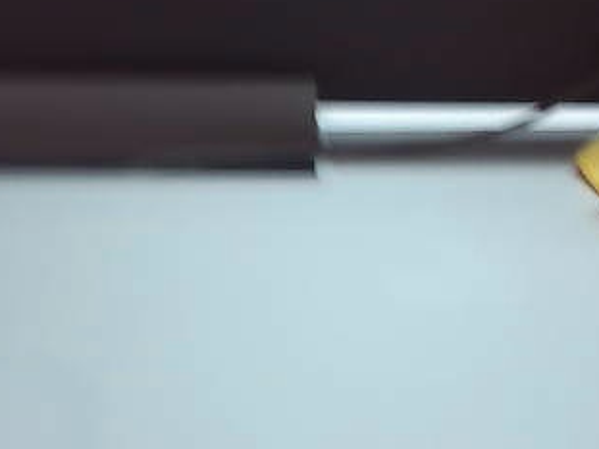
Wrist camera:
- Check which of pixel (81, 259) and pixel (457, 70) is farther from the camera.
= pixel (457, 70)
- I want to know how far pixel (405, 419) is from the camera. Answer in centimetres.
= 40.0
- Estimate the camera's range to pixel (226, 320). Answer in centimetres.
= 49.6
